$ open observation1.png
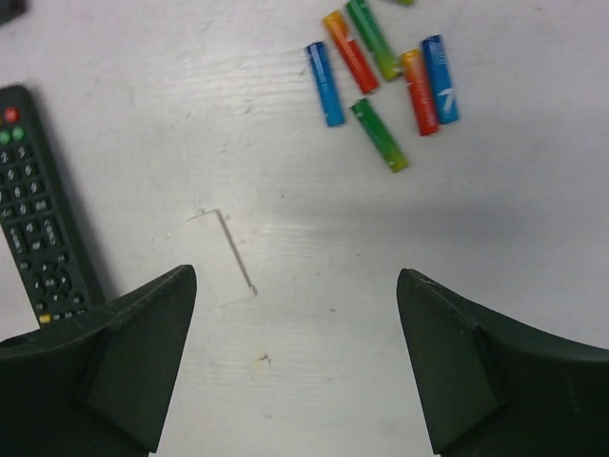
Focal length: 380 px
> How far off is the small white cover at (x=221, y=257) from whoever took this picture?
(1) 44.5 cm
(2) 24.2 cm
2
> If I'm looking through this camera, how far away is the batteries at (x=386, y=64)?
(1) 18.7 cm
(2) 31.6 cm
1
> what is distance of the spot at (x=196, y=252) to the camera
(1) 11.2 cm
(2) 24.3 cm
2
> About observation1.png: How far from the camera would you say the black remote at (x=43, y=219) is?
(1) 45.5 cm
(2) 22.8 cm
2
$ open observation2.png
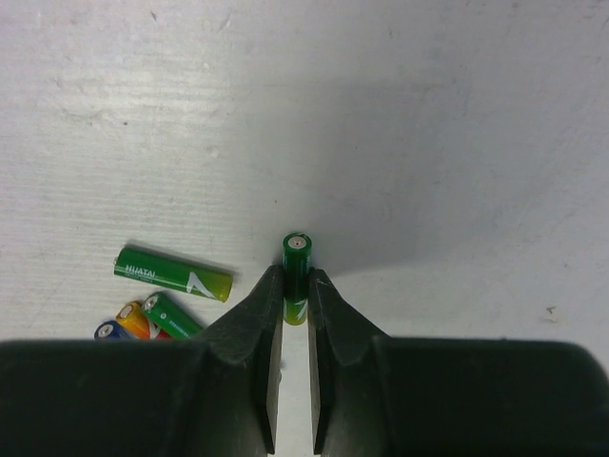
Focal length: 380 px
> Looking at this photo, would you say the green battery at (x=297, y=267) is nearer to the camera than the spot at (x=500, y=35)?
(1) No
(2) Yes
1
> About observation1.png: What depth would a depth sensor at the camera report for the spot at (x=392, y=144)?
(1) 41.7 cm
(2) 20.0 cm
2
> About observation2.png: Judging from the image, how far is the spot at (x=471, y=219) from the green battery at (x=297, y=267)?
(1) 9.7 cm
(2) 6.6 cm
2
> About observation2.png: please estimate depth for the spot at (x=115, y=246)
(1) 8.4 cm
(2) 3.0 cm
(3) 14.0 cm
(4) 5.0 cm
3
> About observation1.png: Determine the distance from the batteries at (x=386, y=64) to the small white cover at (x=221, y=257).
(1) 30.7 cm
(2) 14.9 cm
2
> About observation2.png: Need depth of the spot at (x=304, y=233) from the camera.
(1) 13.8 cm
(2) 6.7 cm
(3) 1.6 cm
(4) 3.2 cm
1
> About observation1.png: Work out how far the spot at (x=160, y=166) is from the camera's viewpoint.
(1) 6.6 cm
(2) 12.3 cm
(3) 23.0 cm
3
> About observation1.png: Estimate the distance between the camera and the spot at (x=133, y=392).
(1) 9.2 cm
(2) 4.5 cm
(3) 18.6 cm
1
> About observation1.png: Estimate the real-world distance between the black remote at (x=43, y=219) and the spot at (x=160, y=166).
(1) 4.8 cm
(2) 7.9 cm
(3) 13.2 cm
2
